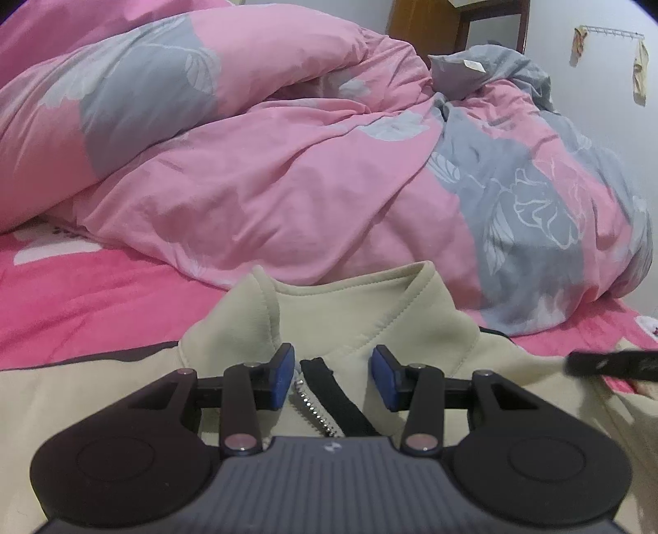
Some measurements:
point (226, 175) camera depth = 216 mm
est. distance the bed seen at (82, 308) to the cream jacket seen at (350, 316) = 171 mm
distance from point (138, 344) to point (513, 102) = 553 mm
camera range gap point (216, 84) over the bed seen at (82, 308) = 80 mm
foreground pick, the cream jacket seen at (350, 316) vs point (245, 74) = The cream jacket seen at (350, 316)
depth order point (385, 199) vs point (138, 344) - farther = Point (385, 199)
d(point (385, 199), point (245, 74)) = 193 mm
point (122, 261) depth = 204 mm
